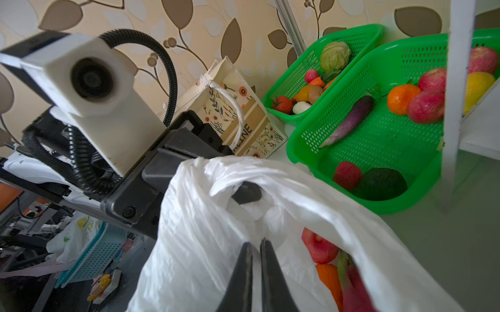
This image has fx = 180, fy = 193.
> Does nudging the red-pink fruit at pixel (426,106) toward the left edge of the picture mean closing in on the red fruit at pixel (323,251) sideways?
yes
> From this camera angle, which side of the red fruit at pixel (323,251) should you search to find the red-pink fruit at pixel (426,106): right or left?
right
